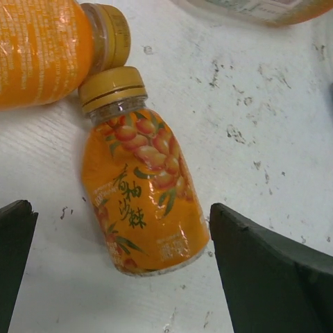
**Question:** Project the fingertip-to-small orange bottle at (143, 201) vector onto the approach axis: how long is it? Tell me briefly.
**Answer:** I'd say 0.6 centimetres.

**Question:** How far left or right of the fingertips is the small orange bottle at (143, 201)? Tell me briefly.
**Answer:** Probably 1.2 centimetres right.

